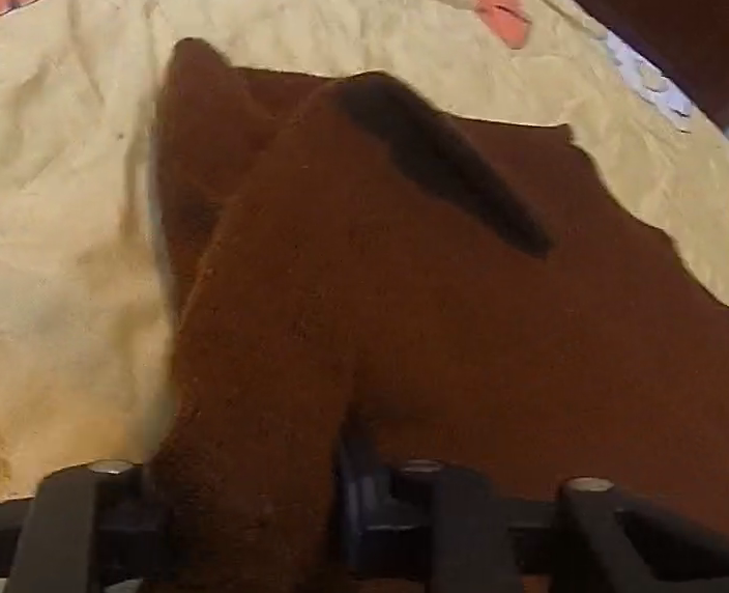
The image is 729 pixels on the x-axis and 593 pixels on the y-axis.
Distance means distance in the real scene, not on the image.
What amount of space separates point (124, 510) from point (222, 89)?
145mm

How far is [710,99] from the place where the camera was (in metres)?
2.351

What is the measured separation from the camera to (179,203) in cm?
18.8

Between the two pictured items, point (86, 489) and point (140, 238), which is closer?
point (86, 489)

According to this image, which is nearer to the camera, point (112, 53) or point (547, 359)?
point (112, 53)

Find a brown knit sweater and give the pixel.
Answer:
(483, 302)

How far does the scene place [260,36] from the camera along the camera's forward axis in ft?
0.859

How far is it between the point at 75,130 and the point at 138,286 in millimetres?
48

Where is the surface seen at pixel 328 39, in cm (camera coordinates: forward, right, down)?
(29.4, -1.3, -10.1)

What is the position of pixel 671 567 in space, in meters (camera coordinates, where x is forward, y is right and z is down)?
(0.084, 0.037, 0.033)

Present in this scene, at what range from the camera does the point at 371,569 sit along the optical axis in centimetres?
10.2

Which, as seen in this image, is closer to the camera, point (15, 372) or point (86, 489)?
point (86, 489)

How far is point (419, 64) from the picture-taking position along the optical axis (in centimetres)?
32.9

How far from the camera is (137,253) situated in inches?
7.08

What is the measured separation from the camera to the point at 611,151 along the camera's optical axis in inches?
16.59

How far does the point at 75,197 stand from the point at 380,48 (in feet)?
0.585

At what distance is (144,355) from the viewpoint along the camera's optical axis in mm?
167

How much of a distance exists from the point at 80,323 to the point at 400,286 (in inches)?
3.55
